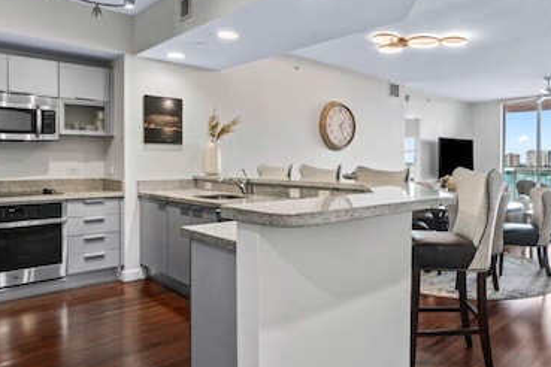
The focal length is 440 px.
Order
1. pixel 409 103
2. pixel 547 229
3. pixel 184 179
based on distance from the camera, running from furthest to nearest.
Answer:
pixel 409 103
pixel 184 179
pixel 547 229

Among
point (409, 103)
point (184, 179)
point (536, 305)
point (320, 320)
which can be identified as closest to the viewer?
point (320, 320)

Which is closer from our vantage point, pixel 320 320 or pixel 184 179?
pixel 320 320

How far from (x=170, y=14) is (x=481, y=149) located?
8.09 m

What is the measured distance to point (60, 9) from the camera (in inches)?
173

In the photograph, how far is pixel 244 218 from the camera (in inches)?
61.2

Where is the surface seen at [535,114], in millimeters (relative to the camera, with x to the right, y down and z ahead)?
(5728, -1537, 8987)

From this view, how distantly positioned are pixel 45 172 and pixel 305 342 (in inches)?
159

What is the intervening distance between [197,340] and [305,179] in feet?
6.11

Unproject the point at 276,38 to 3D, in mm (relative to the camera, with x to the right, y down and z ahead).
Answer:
(32, -1260, 3882)

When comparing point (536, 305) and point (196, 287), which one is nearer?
point (196, 287)

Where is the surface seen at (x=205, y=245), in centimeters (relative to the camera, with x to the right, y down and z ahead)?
(-29, 27, 202)

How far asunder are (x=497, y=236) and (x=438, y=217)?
1.57 meters

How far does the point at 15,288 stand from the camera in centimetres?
428

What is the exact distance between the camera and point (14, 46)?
459 cm

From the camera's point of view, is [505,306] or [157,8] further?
[157,8]

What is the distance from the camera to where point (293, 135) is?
5.96 metres

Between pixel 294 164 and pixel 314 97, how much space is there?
1.01 meters

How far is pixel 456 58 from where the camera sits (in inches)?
222

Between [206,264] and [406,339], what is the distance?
99cm

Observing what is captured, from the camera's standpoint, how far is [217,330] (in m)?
1.97

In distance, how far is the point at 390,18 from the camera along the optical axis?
3234 mm

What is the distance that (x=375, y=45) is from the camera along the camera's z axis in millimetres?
5115
